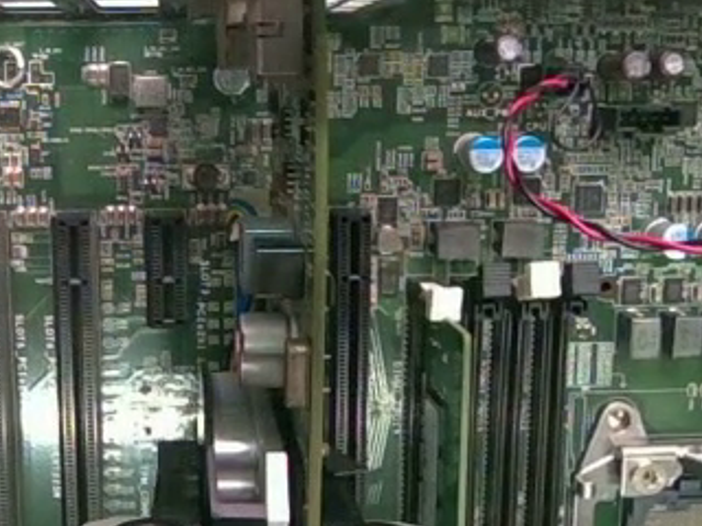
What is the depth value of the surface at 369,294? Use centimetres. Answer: Roughly 20.0 centimetres.
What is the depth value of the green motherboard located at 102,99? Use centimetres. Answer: Roughly 18.5 centimetres.
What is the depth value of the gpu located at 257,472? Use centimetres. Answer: Roughly 11.5 centimetres.
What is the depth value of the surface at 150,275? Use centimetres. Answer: Roughly 19.2 centimetres.
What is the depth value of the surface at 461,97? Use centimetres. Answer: Roughly 20.1 centimetres.
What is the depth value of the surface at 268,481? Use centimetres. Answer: Roughly 11.5 centimetres.
